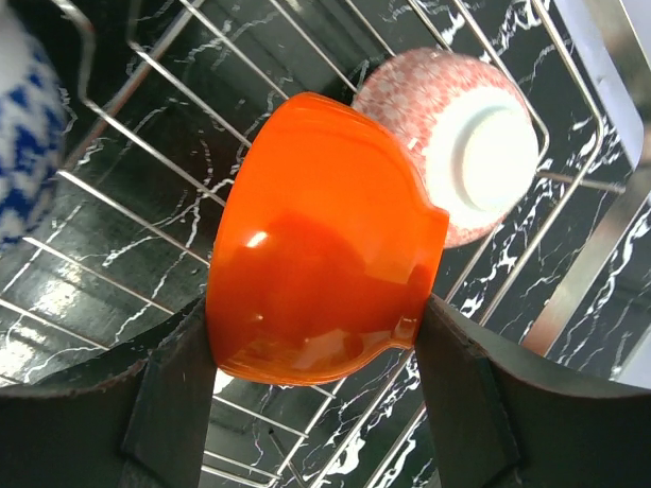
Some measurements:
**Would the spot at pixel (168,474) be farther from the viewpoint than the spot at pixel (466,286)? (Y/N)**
N

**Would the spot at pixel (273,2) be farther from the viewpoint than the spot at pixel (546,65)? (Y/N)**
N

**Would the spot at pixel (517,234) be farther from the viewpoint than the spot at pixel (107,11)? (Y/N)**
Y

